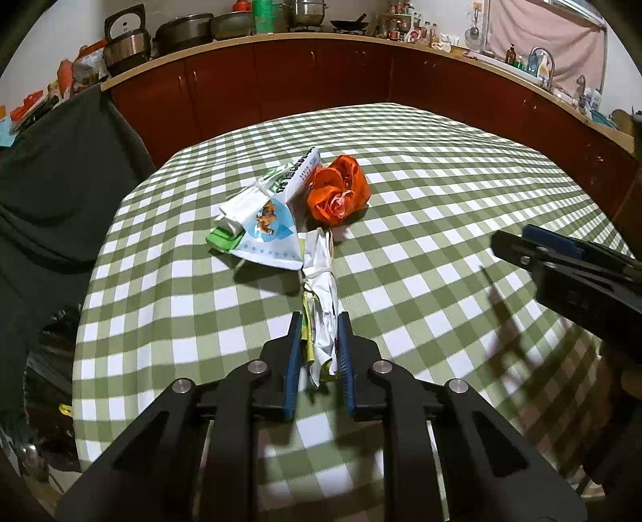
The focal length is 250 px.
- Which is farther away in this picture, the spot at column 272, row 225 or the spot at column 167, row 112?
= spot at column 167, row 112
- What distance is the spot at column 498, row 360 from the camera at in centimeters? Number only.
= 11.2
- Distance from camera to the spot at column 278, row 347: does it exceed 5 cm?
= Yes.
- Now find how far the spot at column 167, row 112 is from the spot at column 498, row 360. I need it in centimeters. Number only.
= 126.6
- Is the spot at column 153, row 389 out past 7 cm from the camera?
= Yes.
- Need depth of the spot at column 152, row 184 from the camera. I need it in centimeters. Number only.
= 22.9
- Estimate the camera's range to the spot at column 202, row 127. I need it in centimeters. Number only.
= 96.4
